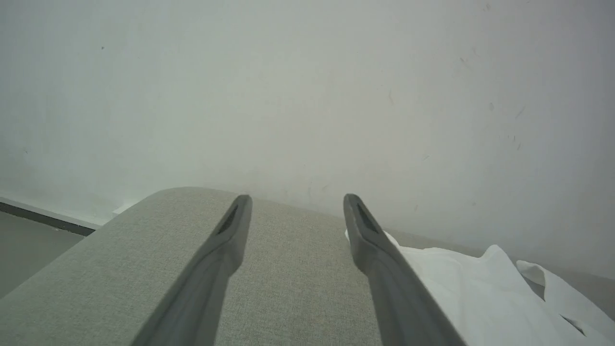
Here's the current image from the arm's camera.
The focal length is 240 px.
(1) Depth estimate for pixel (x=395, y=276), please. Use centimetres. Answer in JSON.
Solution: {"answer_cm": 6.8}
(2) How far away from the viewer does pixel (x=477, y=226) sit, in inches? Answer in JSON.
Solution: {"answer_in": 22.9}
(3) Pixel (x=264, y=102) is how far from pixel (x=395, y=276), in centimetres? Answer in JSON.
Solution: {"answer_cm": 50.6}
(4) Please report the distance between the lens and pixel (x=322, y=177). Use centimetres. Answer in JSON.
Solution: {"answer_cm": 58.3}
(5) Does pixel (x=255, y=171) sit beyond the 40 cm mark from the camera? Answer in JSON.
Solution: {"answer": true}
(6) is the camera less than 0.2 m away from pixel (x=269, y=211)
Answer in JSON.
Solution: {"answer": false}
